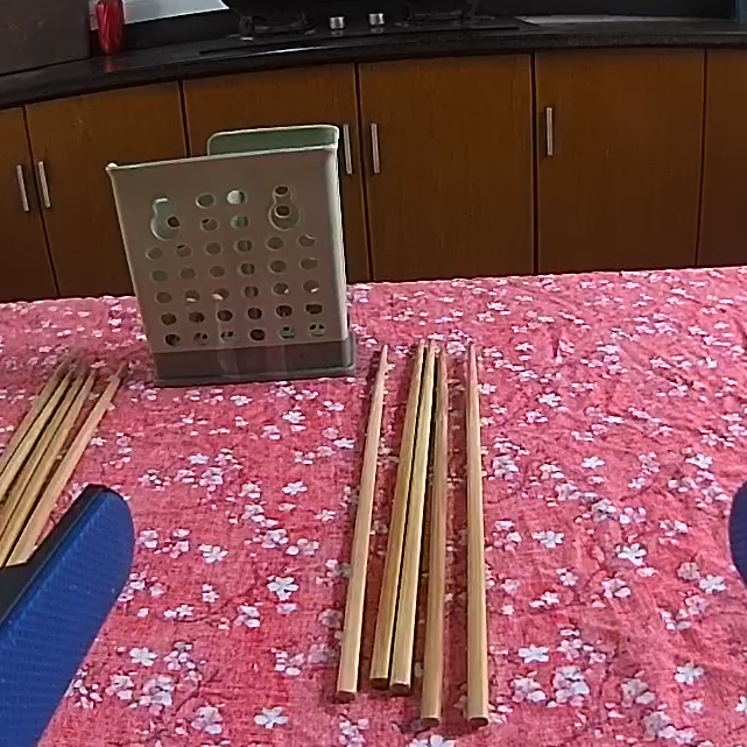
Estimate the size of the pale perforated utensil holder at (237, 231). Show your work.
Actual size ≈ 16.0 cm
Edges: (221, 133), (239, 380)
Apparent size = √((239 - 221)² + (380 - 133)²) = 248 px
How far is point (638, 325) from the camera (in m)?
0.506
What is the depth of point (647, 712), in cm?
21.3
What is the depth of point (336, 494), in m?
0.340
